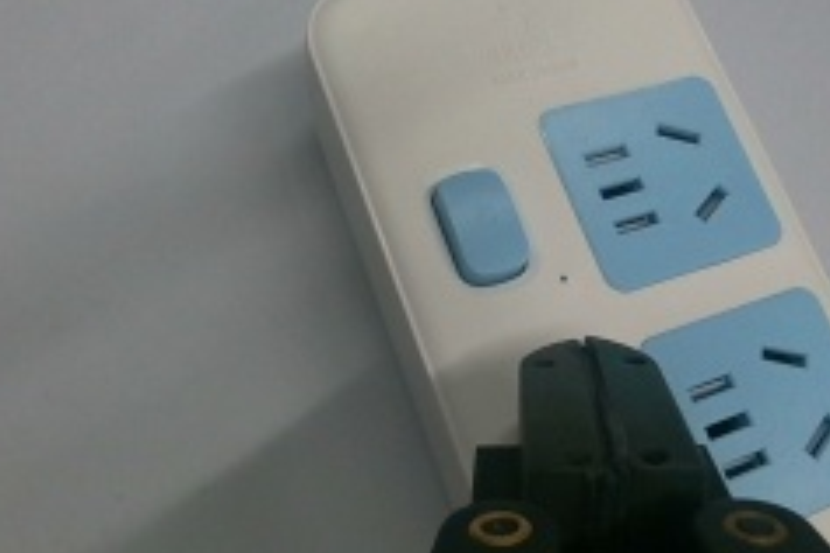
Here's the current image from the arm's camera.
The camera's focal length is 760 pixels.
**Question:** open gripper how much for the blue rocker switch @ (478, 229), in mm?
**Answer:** 12 millimeters.

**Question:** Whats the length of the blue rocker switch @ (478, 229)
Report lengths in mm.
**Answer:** 19 millimeters.

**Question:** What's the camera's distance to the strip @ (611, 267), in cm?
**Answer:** 12.3 centimeters.

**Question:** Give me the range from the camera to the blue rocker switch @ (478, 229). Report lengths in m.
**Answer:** 0.118 meters.

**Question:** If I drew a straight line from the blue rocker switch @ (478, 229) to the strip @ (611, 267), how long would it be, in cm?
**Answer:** 2.2 centimeters.

